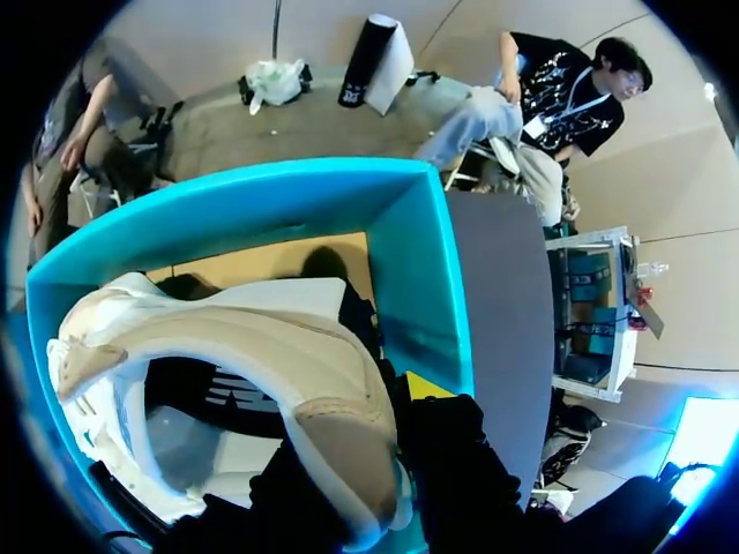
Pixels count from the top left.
(1) How far away does point 443,301 sit from the point where this was shot, in centimetres? No need to be exact.
Solution: 13 cm
(2) dist point 407,191 to point 351,103, in centimetres? No need to be exact.
Solution: 127 cm
(3) Which one is farther, camera-wise: point 453,84 or point 335,150?
Solution: Point 453,84
(4) Point 351,103: less than 74 cm from camera? Reply YES or NO.
Solution: NO
